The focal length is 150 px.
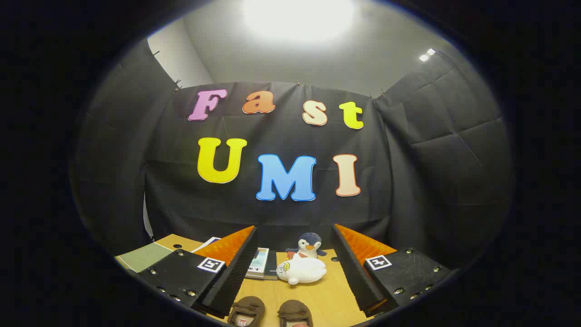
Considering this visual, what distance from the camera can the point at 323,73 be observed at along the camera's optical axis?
1918 mm

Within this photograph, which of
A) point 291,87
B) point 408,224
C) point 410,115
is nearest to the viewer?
point 408,224

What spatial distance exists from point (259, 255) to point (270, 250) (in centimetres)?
10.8

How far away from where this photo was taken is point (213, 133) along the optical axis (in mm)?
879

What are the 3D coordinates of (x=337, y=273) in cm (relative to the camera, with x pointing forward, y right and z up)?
(46.4, 18.2, -50.6)

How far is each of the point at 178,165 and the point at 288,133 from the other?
806 mm

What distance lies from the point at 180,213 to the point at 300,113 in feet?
3.796

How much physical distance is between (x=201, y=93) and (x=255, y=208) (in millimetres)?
1132

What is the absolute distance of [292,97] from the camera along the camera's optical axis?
1.019 m

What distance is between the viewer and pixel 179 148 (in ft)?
2.662

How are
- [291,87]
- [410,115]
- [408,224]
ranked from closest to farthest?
[408,224]
[410,115]
[291,87]

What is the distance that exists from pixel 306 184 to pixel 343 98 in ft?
2.900

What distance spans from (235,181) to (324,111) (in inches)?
33.03

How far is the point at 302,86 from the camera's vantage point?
3.483ft

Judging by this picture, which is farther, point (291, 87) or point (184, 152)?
point (291, 87)

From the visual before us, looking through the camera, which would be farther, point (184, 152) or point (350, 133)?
point (350, 133)

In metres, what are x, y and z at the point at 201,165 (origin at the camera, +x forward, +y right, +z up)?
(0.828, -0.601, 0.028)

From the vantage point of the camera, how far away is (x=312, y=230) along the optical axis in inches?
32.82

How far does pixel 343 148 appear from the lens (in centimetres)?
96.9

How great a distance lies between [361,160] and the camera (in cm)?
95.3

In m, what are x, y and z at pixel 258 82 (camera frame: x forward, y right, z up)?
(1.012, -0.295, 0.819)

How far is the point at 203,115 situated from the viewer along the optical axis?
88.3 centimetres
